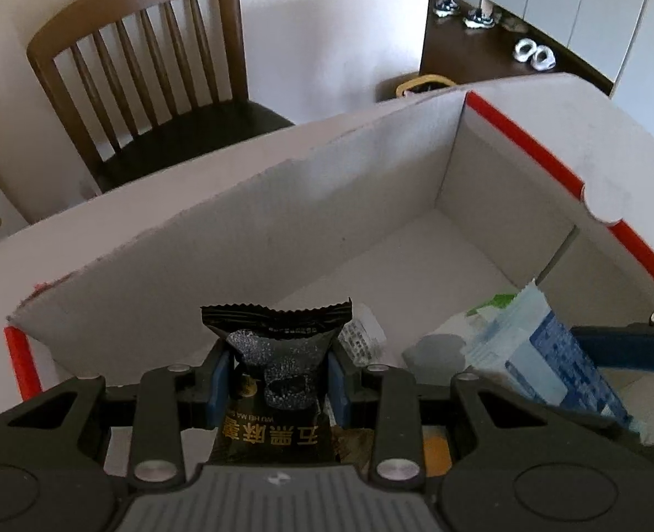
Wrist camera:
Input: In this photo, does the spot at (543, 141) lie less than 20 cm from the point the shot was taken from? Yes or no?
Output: No.
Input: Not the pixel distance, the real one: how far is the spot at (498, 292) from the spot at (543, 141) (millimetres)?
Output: 191 mm
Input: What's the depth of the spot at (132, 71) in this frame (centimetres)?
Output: That's 70 cm.
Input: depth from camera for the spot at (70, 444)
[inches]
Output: Somewhere near 2 in.
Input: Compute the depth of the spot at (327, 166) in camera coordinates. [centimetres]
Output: I'd say 20 cm.
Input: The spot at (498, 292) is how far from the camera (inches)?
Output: Its depth is about 11 in.
